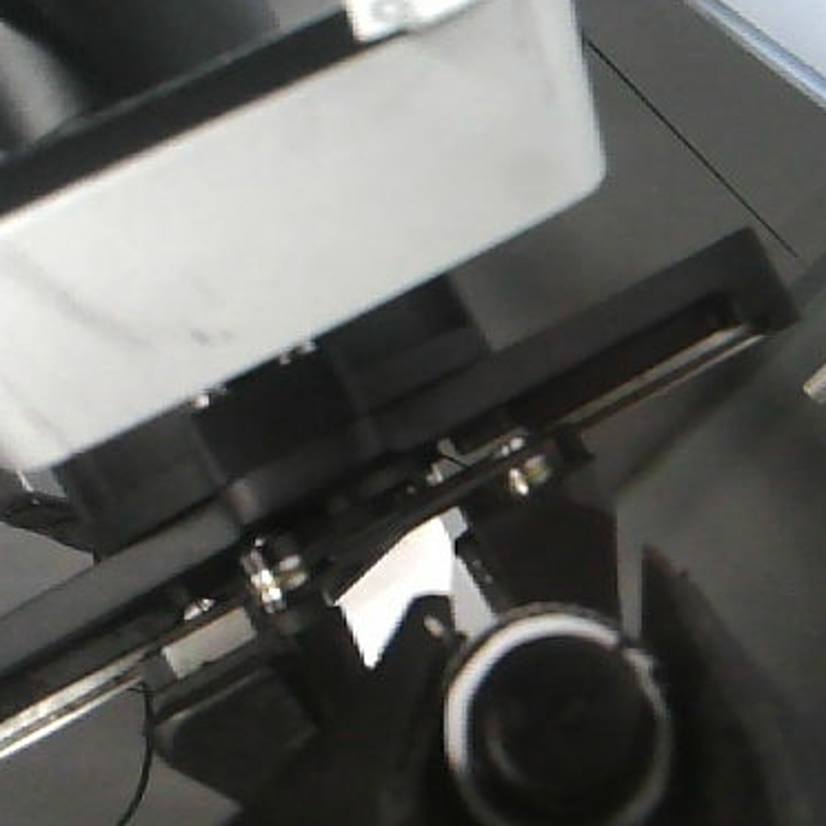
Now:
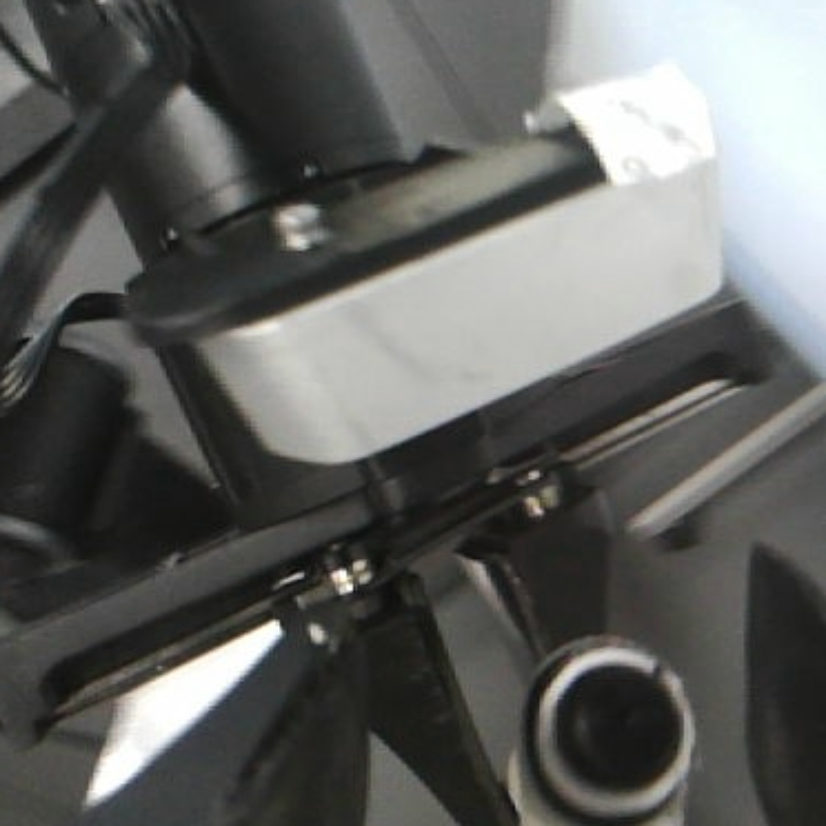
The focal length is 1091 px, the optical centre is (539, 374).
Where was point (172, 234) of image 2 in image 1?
hidden
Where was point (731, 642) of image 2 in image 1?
out of view
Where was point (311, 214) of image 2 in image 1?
moved
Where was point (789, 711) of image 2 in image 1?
on the gripper
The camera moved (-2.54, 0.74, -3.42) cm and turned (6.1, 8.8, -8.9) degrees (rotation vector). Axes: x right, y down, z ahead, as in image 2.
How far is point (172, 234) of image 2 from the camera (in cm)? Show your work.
Match in image 1: hidden, so can't triangulate
Depth by eye ~ 19.6 cm
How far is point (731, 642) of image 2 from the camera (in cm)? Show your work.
Match in image 1: out of view, so can't triangulate
Depth by eye ~ 123.1 cm
